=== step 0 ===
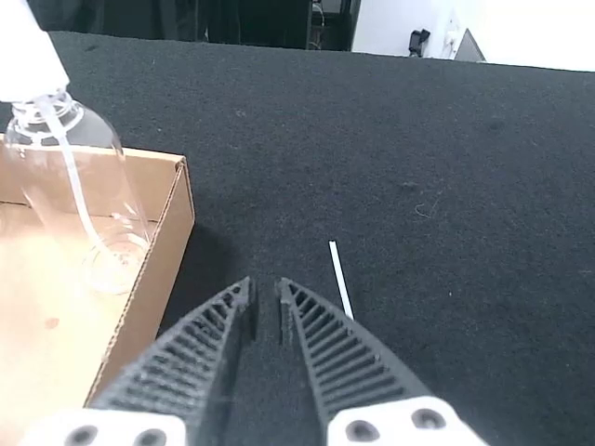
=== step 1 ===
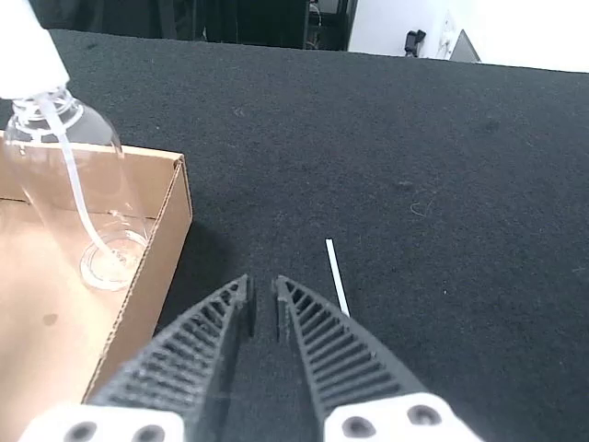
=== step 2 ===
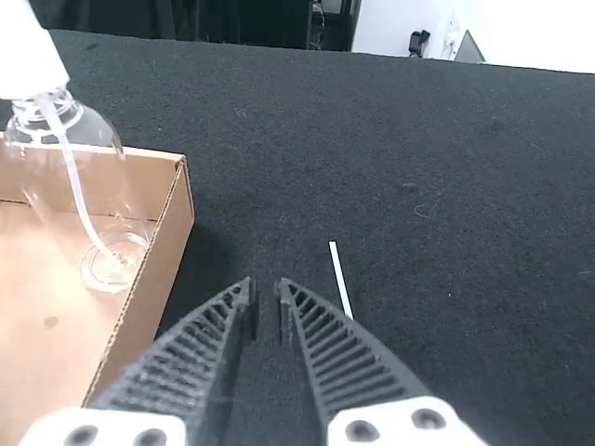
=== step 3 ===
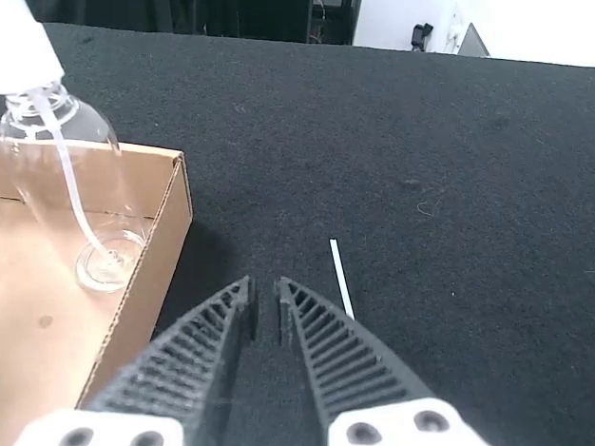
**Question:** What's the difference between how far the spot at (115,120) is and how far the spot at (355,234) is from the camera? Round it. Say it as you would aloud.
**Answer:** six centimetres

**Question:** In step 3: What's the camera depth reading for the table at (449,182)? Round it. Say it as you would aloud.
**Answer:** thirty-one centimetres

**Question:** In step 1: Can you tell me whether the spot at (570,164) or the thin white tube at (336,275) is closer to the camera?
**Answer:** the thin white tube at (336,275)

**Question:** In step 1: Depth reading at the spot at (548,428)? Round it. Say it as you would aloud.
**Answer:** twenty-one centimetres

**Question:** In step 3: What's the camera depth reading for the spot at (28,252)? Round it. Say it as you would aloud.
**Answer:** twenty-four centimetres

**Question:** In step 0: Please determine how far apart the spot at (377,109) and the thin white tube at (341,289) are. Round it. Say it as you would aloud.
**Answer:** nineteen centimetres

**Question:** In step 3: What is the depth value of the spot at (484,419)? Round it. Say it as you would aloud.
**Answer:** twenty-one centimetres

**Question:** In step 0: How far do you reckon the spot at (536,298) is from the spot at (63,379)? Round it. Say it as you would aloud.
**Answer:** twenty-six centimetres

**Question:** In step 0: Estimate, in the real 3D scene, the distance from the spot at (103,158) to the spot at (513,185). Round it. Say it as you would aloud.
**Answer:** twenty-eight centimetres

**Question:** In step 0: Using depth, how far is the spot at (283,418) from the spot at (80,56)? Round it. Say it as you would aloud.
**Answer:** thirty-eight centimetres

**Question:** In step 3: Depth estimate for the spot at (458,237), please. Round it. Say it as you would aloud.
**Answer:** twenty-eight centimetres

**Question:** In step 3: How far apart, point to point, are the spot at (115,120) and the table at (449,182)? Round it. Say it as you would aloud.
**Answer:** twenty-six centimetres

